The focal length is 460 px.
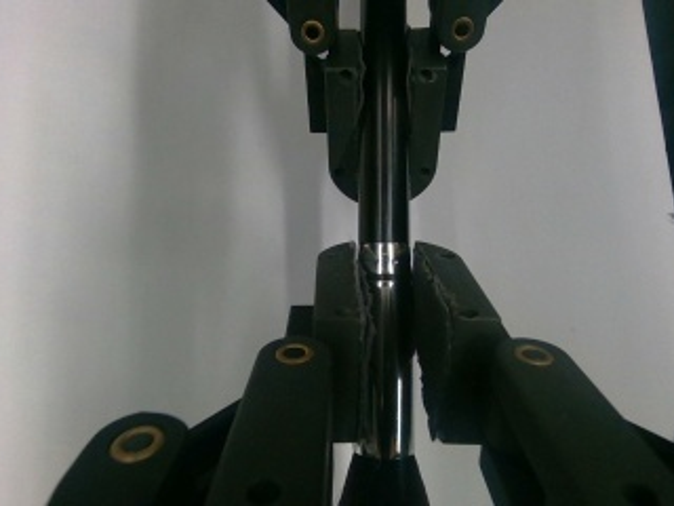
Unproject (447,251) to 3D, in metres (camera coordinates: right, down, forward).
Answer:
(0.024, 0.000, 0.098)

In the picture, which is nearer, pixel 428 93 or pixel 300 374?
pixel 300 374

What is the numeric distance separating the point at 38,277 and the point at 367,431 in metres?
0.140

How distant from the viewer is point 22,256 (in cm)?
16.8

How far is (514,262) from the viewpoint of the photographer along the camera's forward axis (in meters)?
0.167

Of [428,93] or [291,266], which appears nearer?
[428,93]

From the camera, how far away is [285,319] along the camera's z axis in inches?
6.51

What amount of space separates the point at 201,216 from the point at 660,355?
175 mm

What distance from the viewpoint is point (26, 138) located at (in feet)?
0.569

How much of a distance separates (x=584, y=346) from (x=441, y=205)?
0.073 metres

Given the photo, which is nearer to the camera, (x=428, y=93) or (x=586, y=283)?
(x=428, y=93)

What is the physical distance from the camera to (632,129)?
17.3 cm

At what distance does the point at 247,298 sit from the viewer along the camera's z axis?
166mm

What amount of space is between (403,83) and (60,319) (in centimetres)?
14.6

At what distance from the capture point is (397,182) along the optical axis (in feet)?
0.320

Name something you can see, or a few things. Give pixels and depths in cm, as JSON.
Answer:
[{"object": "slim black rod", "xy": [384, 159], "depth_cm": 9.7}]

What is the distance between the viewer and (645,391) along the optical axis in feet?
0.530

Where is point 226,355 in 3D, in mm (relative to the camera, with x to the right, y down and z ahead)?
(-39, 36, 164)
